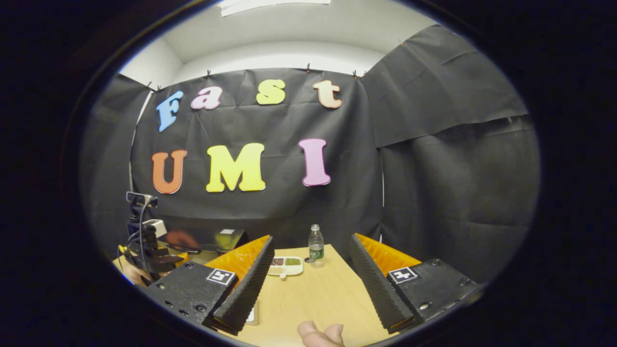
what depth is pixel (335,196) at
0.910 metres
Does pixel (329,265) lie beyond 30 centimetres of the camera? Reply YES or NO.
YES
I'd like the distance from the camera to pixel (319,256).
0.550 metres
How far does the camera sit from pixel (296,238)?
0.854 metres
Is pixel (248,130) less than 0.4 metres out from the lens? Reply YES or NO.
NO
